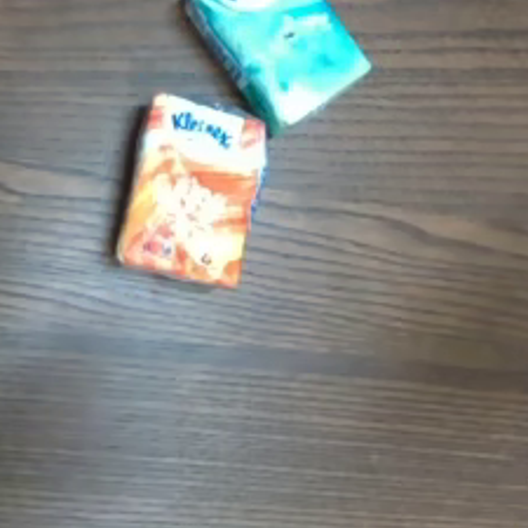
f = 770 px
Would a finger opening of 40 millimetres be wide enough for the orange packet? nope
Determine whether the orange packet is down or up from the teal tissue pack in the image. down
